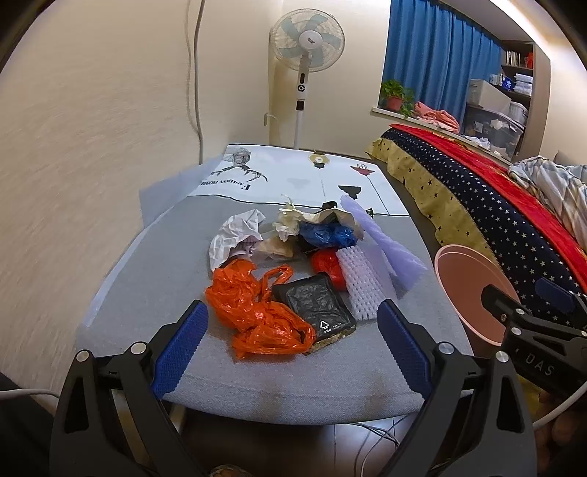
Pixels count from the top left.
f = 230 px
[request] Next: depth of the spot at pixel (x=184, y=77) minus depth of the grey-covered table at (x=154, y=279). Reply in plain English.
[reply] By about 6.3 cm.
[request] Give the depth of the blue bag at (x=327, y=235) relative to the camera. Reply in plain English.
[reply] That's 27.3 cm.
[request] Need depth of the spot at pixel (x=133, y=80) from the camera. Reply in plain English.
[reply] The depth is 18.6 cm.
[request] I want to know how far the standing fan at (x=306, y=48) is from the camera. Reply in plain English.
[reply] Estimated at 93.1 cm.
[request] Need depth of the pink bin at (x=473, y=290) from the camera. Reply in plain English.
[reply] The camera is 39.3 cm from the pink bin at (x=473, y=290).
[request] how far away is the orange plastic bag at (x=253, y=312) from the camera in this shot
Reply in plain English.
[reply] It's 20.6 cm away.
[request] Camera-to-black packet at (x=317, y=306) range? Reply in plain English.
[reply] Estimated at 23.9 cm.
